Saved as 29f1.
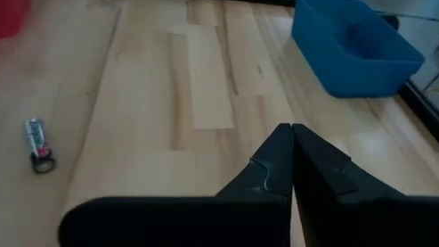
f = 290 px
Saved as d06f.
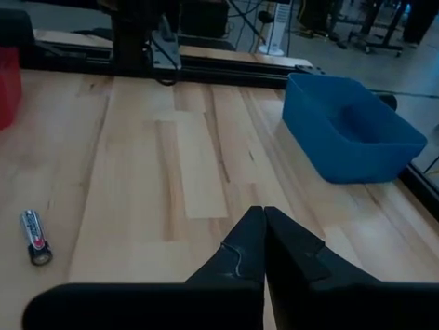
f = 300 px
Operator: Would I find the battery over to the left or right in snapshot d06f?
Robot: left
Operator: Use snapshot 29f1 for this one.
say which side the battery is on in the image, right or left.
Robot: left
